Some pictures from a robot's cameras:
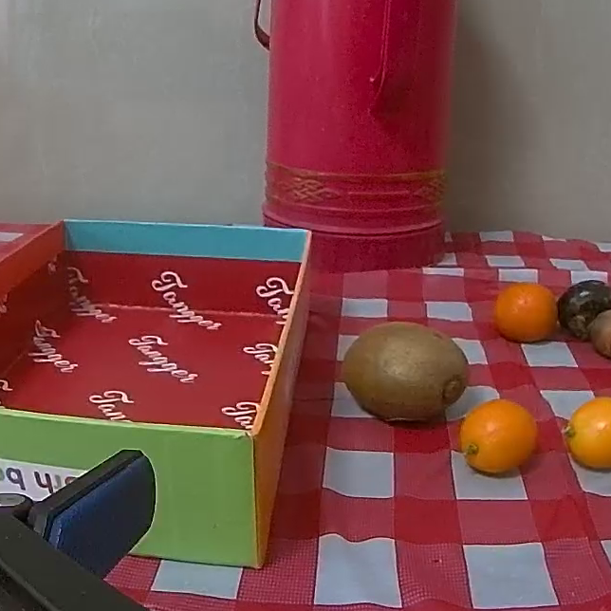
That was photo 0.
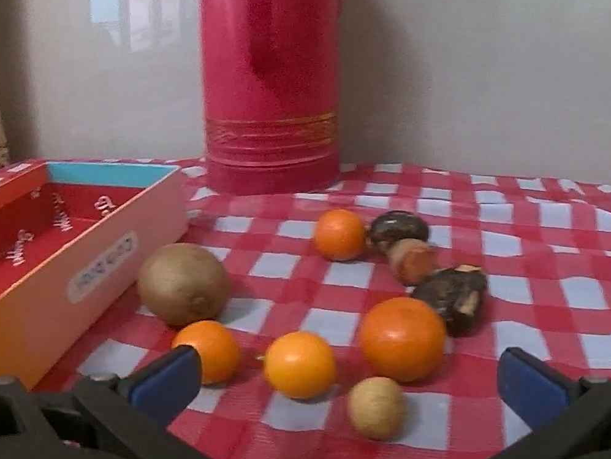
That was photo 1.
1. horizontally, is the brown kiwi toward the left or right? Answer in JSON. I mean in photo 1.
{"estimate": "left"}
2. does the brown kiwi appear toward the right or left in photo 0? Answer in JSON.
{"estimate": "right"}
